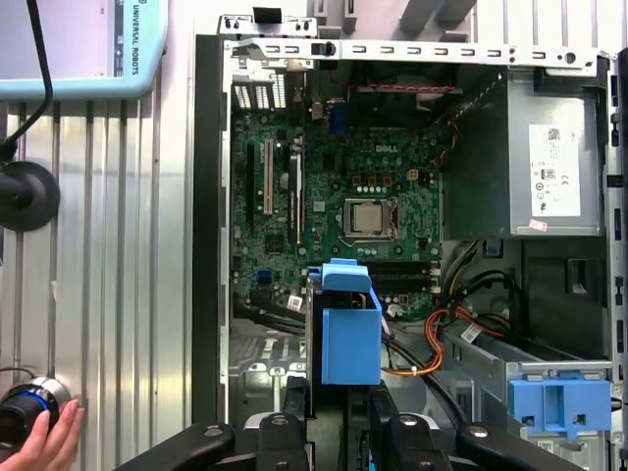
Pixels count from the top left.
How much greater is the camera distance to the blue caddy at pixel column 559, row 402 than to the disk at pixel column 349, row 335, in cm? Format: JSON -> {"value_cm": 18.1}
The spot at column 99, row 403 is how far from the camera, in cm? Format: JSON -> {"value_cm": 45.4}
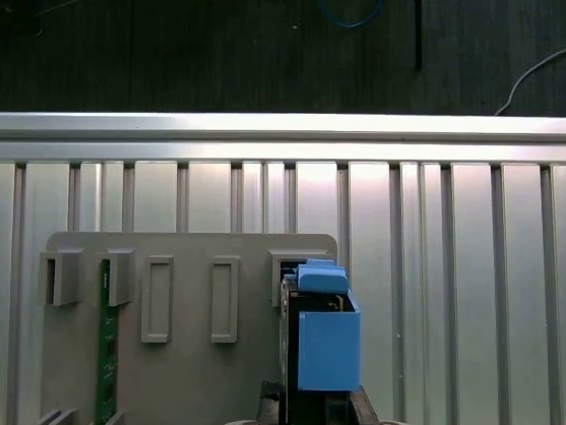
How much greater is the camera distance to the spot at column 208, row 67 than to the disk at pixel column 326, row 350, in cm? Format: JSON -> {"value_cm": 101.0}
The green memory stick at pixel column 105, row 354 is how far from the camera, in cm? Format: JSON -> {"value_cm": 25.9}
